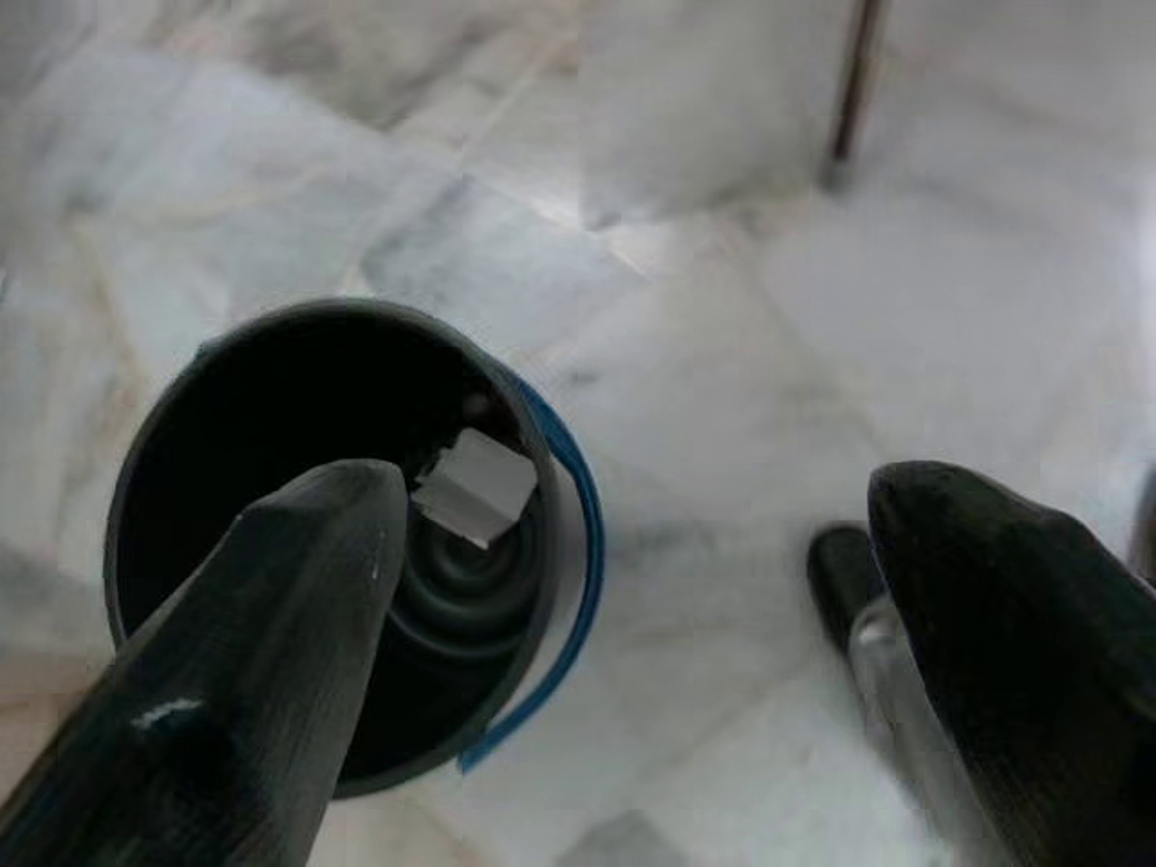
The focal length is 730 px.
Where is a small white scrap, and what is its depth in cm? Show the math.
Pixel: (477, 486)
Edge pixels: (451, 532), (499, 445)
Span in pixels = √((499 − 451)² + (532 − 445)²) = 99 px
Actual span ≈ 9.4 cm
Distance = focal length × actual span / span in pixels = 730 × 9.4 / 99 = 69.3 cm
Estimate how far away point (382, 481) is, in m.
0.09
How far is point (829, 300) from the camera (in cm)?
68.9
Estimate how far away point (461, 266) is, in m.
0.77
